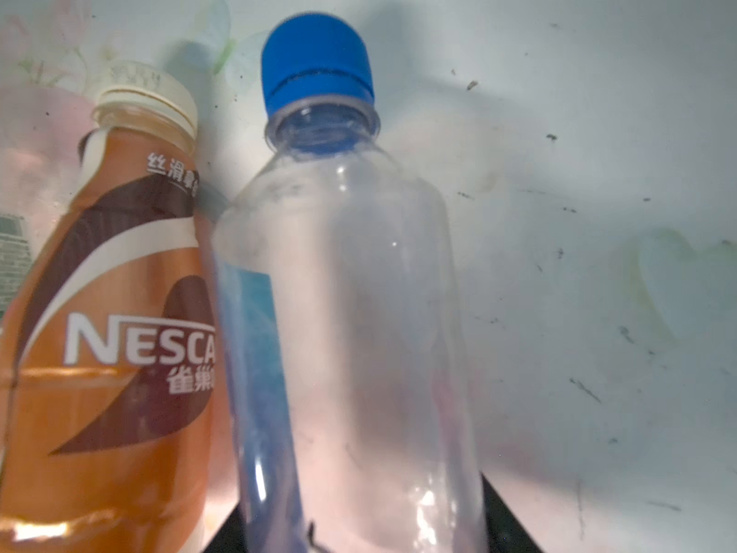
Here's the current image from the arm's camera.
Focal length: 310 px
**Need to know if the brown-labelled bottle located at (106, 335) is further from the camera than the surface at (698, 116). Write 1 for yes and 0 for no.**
0

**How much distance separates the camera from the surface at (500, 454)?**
10.9 cm.

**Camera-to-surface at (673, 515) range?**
9.9 cm.

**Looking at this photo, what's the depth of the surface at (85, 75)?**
15.4 cm.

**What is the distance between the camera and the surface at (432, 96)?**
12.4 cm.

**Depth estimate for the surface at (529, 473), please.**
10.7 cm.

